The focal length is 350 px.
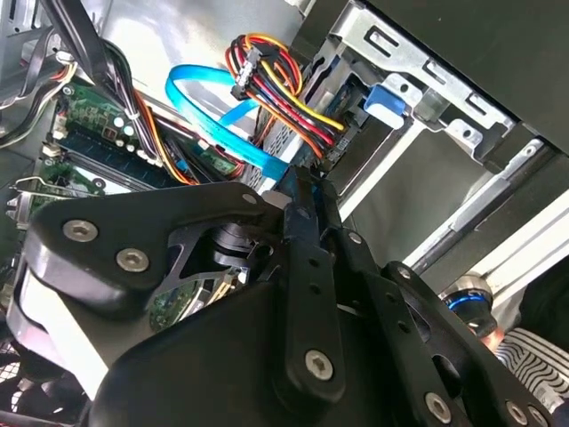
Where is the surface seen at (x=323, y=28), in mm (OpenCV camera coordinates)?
(13, -60, 116)

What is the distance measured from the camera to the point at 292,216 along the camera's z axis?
114mm

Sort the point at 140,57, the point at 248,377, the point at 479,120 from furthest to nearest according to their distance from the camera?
the point at 140,57 > the point at 479,120 > the point at 248,377

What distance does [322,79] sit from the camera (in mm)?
174

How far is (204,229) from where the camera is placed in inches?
3.78

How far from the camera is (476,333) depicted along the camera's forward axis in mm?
399

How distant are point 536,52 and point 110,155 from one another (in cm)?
28.2

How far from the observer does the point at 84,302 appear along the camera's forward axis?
0.218 ft

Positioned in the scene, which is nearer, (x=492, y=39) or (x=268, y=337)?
(x=268, y=337)

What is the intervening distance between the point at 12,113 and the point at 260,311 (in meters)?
0.321

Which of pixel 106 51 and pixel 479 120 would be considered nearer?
pixel 479 120

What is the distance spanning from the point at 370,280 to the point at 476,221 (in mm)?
89

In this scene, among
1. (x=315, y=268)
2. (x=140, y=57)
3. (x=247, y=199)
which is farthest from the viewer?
(x=140, y=57)

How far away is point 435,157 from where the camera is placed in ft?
0.723

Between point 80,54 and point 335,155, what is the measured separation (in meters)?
0.134

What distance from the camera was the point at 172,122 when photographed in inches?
10.11

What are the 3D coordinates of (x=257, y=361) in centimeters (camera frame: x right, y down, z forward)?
(-0.5, 2.8, 6.7)

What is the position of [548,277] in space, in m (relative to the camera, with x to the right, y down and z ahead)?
(0.536, 0.134, 0.704)

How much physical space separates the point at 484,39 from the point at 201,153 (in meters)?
0.194

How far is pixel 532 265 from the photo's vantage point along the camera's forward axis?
1.358ft

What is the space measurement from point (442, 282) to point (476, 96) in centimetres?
9.2

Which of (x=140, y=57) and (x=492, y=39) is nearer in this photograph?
(x=492, y=39)

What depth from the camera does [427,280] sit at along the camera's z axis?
177 millimetres
